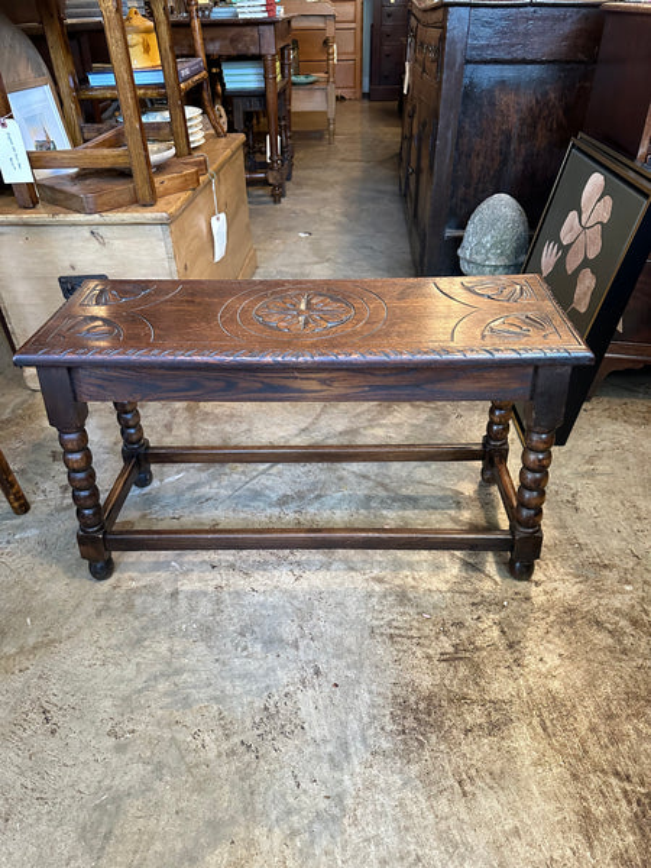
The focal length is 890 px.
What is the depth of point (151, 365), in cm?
134.7
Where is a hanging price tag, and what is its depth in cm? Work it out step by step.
Location: (217, 227)
Opposite edges: (213, 172), (219, 259)
Apparent size = sqrt((219 - 213)^2 + (259 - 172)^2) = 87 px
Physical size: about 20.8 cm
Distance from the camera = focal length * physical size / apparent size = 890 * 20.8 / 87 = 212.8 cm
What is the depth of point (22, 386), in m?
2.10
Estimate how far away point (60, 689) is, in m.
1.38
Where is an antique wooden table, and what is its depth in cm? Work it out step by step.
Location: (310, 366)
Opposite edges: (45, 388), (588, 362)
Apparent size = sqrt((588 - 45)^2 + (388 - 362)^2) = 544 px
Physical size: about 85.4 cm
Distance from the camera = focal length * physical size / apparent size = 890 * 85.4 / 544 = 139.7 cm
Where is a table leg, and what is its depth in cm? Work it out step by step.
Location: (78, 466)
Opposite edges: (54, 368), (103, 577)
Apparent size = sqrt((103 - 54)^2 + (577 - 368)^2) = 215 px
Physical size: about 35.1 cm
Distance from the camera = focal length * physical size / apparent size = 890 * 35.1 / 215 = 145.3 cm
